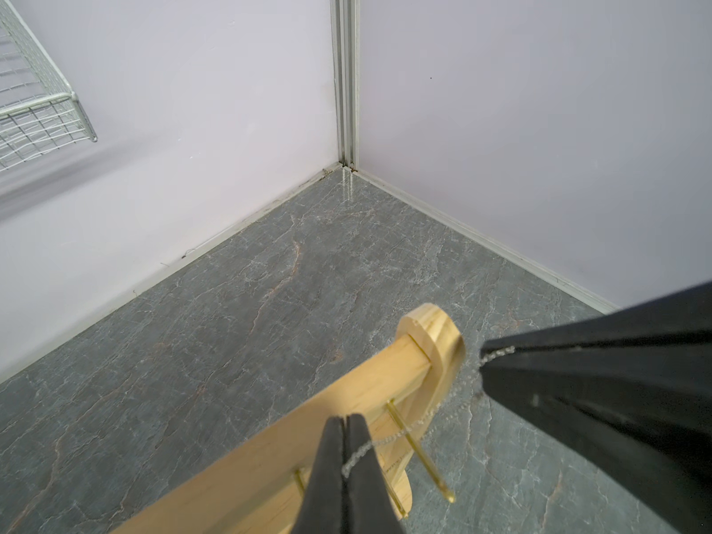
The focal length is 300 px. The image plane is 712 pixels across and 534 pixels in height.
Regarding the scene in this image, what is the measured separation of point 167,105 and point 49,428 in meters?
0.424

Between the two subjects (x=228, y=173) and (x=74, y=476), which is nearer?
(x=74, y=476)

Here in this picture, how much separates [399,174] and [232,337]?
1.515 ft

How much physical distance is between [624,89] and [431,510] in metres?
0.494

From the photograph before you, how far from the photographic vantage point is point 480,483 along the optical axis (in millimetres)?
328

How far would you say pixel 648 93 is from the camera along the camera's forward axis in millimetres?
362

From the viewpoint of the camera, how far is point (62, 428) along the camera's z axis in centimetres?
34.9

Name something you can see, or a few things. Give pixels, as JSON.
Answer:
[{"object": "necklace", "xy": [393, 437]}]

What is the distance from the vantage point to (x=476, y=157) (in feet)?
1.745

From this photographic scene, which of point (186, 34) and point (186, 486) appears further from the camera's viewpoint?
point (186, 34)

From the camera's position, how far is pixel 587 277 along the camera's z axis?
20.17 inches

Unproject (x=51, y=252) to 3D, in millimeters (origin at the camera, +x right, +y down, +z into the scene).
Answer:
(-425, -19, 390)

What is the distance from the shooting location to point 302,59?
0.539 m

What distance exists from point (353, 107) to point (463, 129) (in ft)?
0.814

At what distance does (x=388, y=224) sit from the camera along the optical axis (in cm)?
57.5

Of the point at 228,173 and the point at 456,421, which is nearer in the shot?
the point at 456,421

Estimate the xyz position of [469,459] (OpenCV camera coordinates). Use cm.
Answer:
(12.3, 19.8, 34.2)

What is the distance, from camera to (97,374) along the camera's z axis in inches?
15.34
